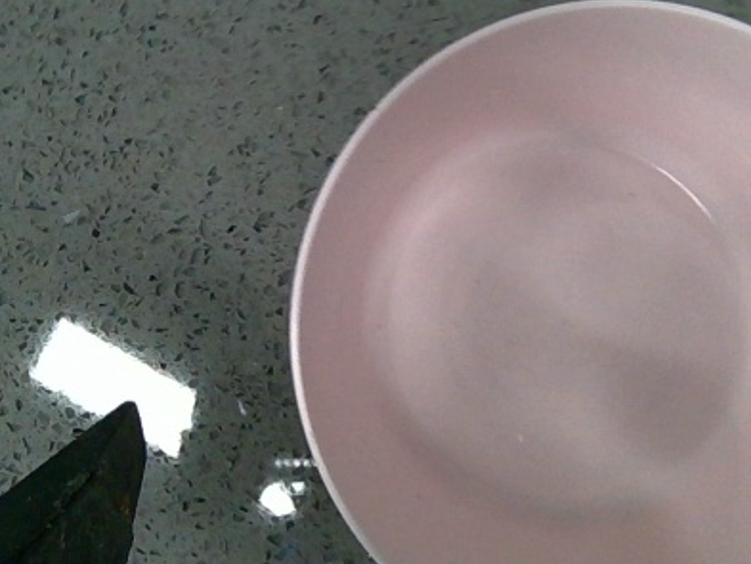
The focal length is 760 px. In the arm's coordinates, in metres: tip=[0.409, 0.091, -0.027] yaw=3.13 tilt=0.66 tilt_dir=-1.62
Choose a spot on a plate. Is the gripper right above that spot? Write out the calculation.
Plate: at (620, 232)
Where the gripper would land: (406, 397)
Gap right in the image ≈ 0.048 m
Gap up in the image ≈ 0.038 m
Image right, in the arm's axes = (cos(yaw), sin(yaw)) = (cos(3.13), sin(3.13)) = (-1.000, 0.012)
Image up, in the arm's axes = (-sin(yaw), cos(yaw)) = (-0.012, -1.000)
Move = gap right · image right + gap up · image up = 0.048 · (-1.000, 0.012) + 0.038 · (-0.012, -1.000) = (-0.048, -0.037) m
Target = tip + move = (0.409, 0.091) + (-0.048, -0.037) = (0.361, 0.054) m
Length of the move = √((-0.048)² + (-0.037)²) = 0.061 m
Lined up (within 0.02 m)? 0.061 ≥ 0.02, so no
